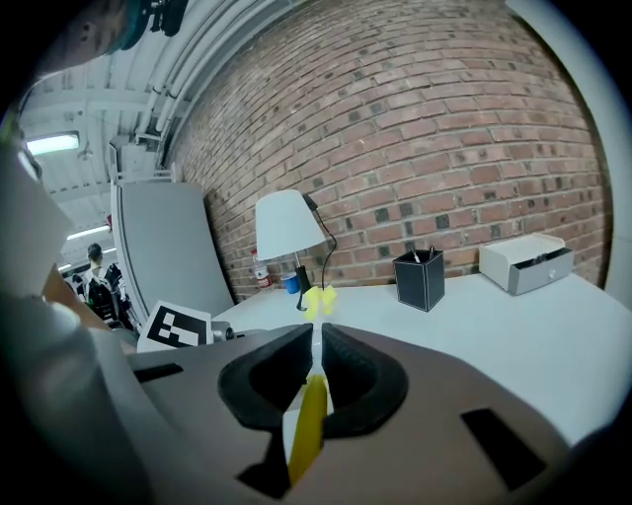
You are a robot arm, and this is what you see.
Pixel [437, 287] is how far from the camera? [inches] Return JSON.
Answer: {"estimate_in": 11.2}
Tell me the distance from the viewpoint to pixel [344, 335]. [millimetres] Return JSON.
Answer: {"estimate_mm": 83}
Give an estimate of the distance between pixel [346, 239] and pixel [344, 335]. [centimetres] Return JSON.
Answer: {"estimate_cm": 45.3}
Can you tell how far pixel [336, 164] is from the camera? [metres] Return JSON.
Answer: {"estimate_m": 0.469}
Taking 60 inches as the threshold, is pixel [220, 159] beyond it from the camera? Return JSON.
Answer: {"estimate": false}
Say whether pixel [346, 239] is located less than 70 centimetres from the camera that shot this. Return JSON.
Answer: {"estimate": true}
